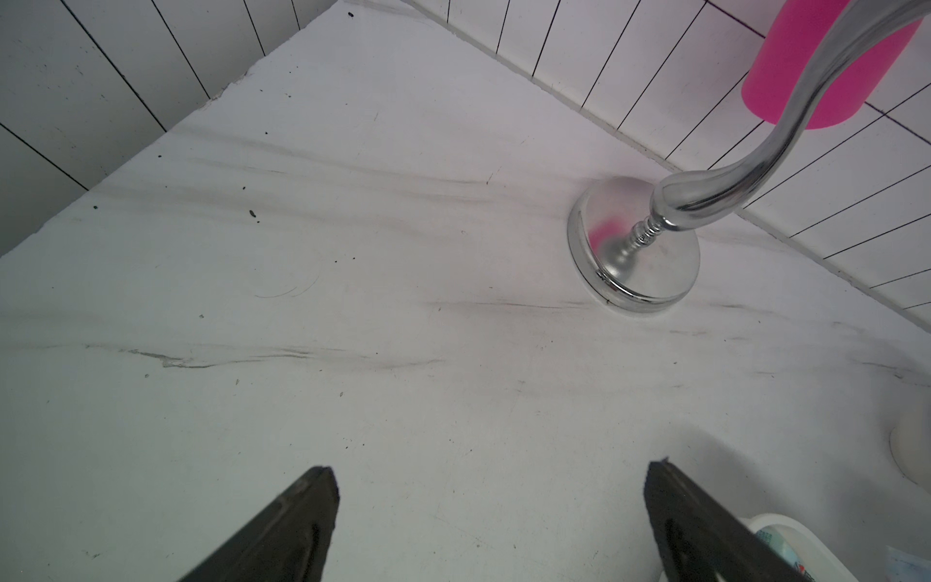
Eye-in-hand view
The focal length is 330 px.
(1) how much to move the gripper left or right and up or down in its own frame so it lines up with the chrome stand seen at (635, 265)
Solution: right 15.5cm, down 3.7cm
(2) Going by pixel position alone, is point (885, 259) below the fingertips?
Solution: no
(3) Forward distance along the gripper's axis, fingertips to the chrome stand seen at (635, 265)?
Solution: about 24.1cm
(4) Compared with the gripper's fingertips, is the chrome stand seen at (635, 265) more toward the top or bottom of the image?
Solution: top
